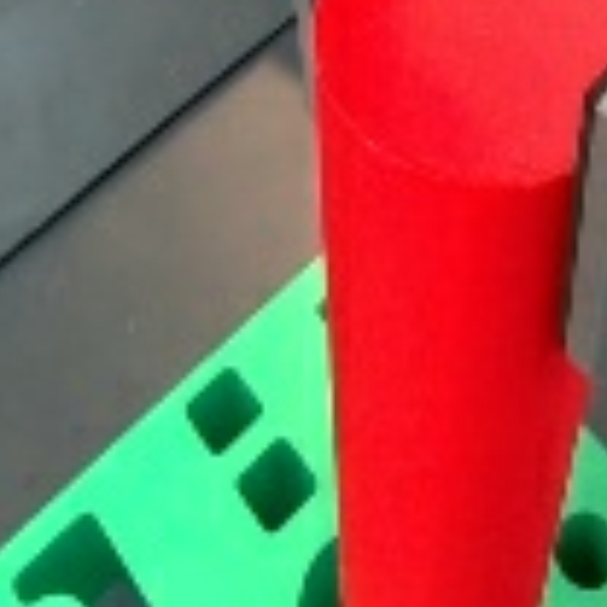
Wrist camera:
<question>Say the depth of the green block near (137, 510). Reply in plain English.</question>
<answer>Its depth is about 392 millimetres.</answer>
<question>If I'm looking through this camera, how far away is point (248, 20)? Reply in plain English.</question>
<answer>Approximately 583 millimetres.</answer>
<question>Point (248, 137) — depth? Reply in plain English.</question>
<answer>It's about 556 millimetres away.</answer>
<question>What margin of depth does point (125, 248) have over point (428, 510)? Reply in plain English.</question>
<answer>Estimated 363 millimetres.</answer>
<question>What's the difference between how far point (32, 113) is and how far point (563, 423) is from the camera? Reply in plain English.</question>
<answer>379 millimetres, approximately.</answer>
